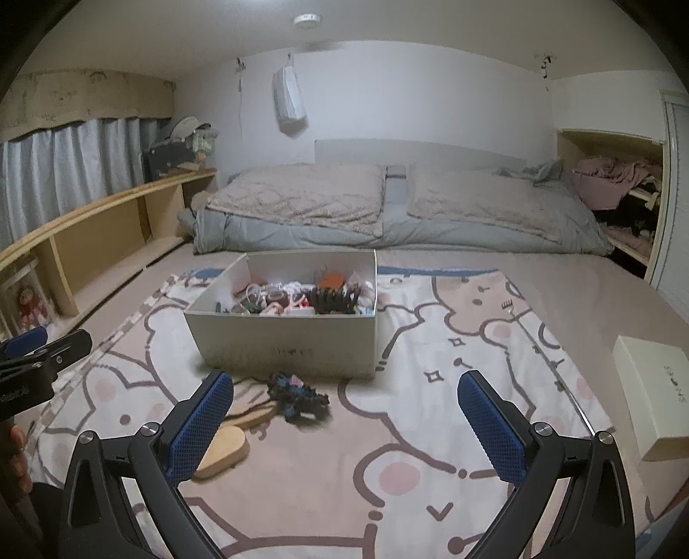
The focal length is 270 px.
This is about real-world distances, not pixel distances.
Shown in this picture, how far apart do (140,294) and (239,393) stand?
0.542 metres

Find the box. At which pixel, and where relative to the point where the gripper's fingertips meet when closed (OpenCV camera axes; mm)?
(288, 344), offset (-84, 33, 239)

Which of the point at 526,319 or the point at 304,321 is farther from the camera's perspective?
the point at 526,319

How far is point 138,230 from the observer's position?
942 mm

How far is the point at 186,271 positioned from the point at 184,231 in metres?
0.397

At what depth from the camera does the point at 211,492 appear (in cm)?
20.9

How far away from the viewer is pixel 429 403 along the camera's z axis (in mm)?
332

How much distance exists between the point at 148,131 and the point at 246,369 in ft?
4.697

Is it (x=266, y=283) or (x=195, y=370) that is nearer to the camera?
(x=195, y=370)

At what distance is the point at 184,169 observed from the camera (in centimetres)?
99.8

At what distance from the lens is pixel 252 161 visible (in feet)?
3.907

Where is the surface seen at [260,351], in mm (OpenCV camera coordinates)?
(-131, 85, 382)

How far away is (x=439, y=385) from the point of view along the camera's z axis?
1.183 ft

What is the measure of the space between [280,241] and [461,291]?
2.044ft

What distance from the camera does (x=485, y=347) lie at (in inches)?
16.74

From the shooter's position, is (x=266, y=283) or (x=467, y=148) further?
(x=467, y=148)

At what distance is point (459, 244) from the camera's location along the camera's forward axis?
2.928 feet

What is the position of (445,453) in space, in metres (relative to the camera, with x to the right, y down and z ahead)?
(0.118, 0.188, 0.260)
